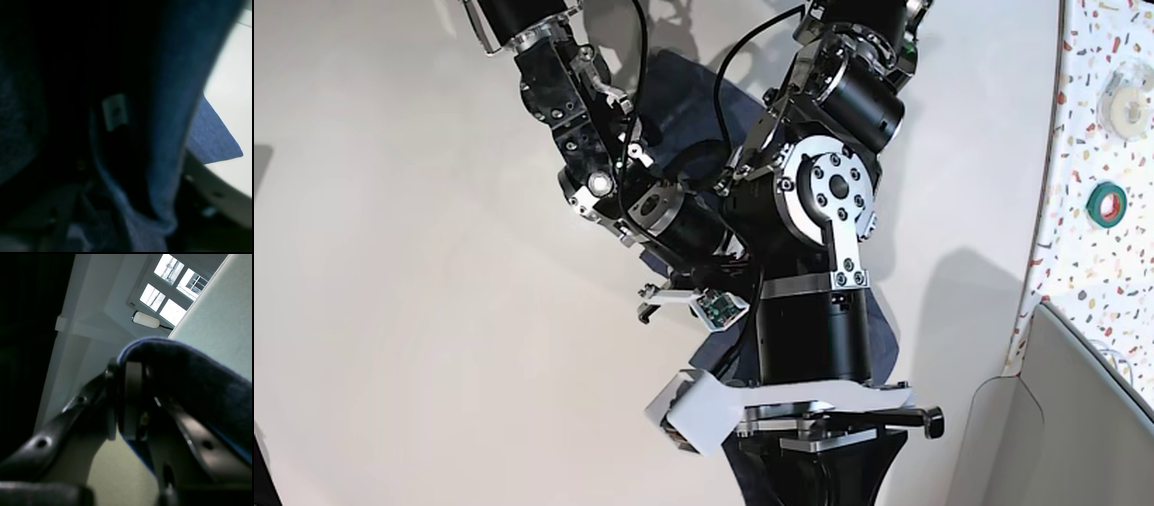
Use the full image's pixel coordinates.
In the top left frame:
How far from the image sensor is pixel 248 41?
337 mm

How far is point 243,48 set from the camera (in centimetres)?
32.6

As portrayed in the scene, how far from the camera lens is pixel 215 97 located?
27.0cm

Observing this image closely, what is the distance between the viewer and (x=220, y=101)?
0.869 feet

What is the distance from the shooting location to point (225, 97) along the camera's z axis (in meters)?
0.269
